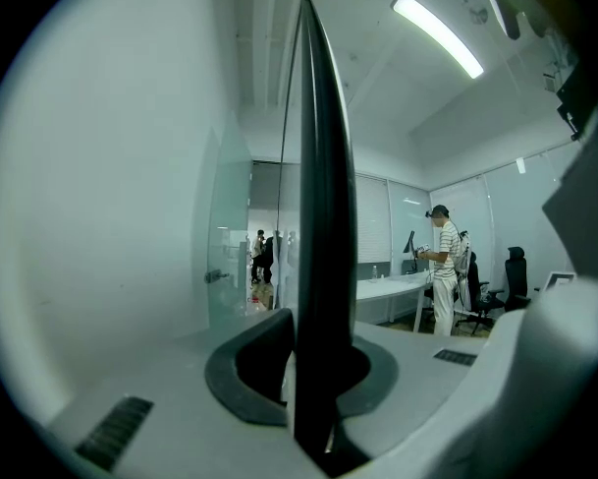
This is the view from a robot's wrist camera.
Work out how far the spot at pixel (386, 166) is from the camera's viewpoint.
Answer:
81 inches, roughly.
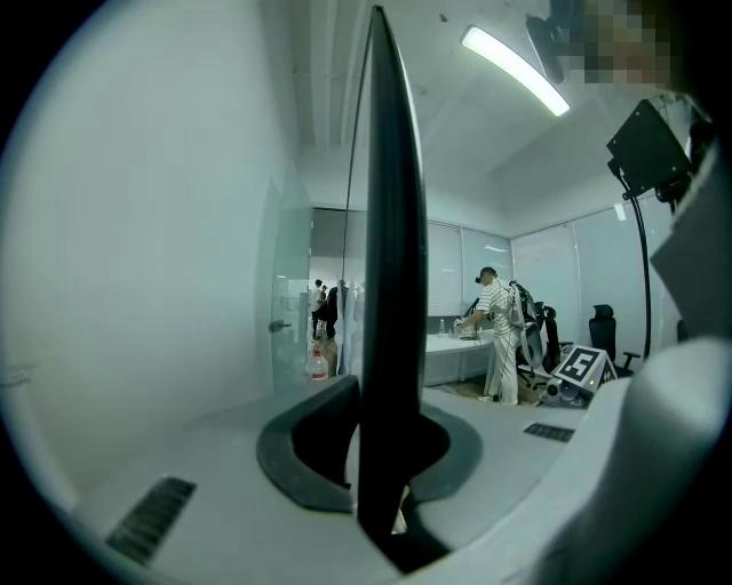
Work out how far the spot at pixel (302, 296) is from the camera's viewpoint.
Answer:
68 inches, roughly.
